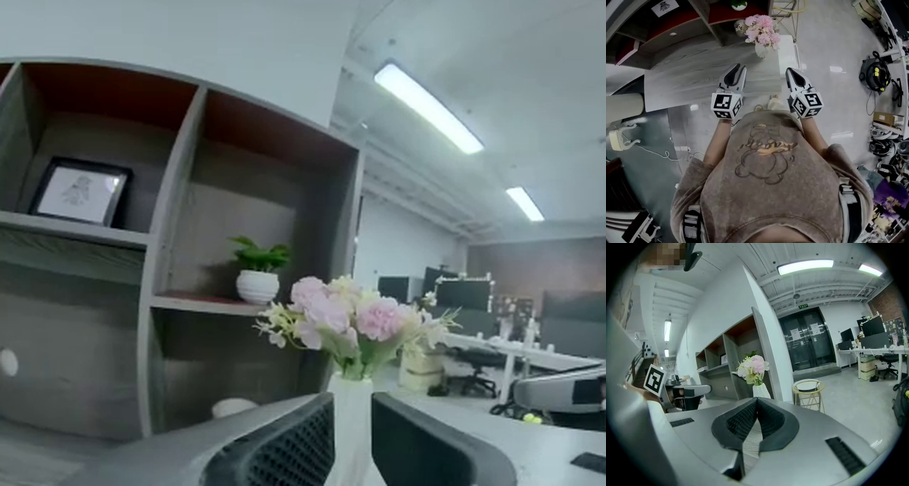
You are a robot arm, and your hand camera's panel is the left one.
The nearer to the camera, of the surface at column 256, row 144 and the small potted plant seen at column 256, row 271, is the small potted plant seen at column 256, row 271.
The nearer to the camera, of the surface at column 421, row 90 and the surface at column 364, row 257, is the surface at column 421, row 90.
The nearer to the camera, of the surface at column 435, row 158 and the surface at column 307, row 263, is the surface at column 307, row 263.
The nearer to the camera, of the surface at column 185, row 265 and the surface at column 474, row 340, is the surface at column 185, row 265.
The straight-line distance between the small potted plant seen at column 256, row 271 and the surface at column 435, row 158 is 2993 millimetres.
